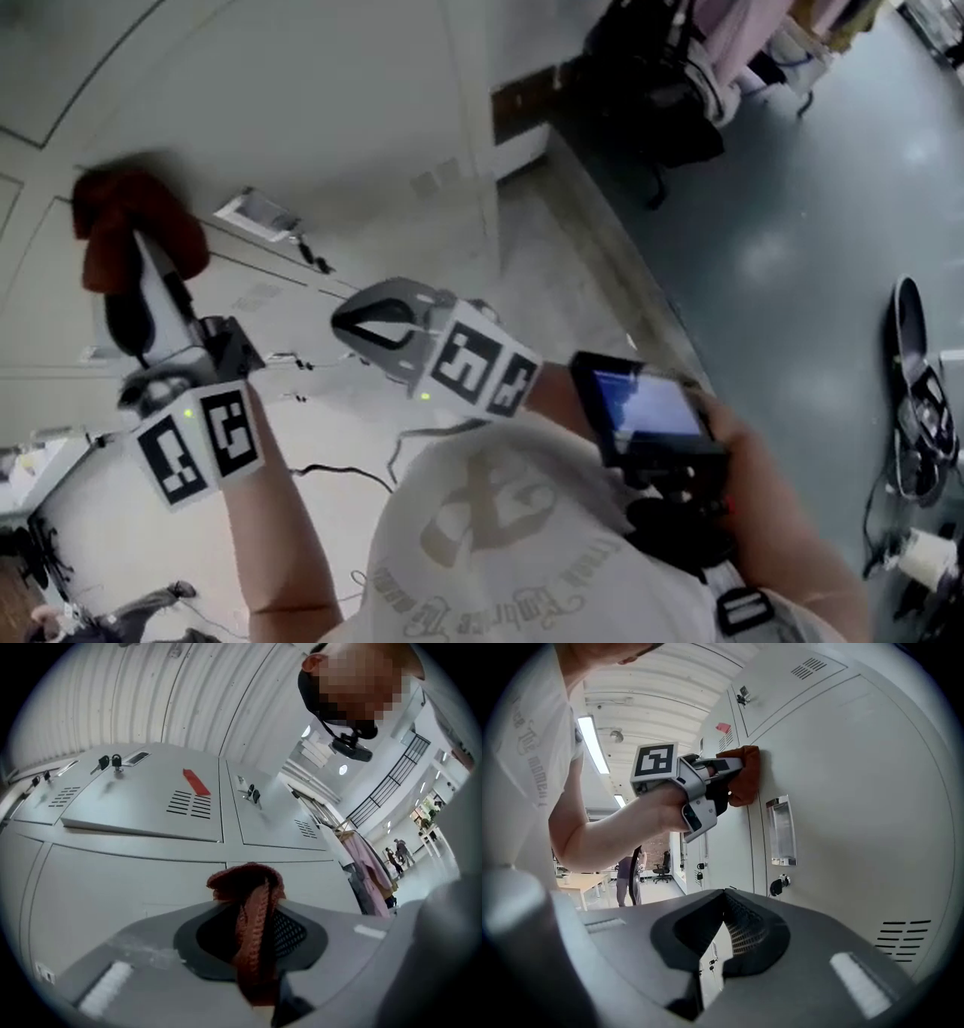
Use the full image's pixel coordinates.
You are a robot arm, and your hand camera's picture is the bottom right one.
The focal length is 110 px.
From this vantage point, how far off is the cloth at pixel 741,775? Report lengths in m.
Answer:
approx. 0.193 m
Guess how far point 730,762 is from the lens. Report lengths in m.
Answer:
approx. 0.178 m
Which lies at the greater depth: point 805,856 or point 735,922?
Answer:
point 805,856
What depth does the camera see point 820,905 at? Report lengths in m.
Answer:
approx. 0.128 m
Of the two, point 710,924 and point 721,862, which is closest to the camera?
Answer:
point 710,924
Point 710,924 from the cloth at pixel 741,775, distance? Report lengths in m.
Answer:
approx. 0.219 m
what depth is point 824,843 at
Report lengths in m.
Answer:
approx. 0.132 m
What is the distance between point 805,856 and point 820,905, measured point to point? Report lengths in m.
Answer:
approx. 0.083 m
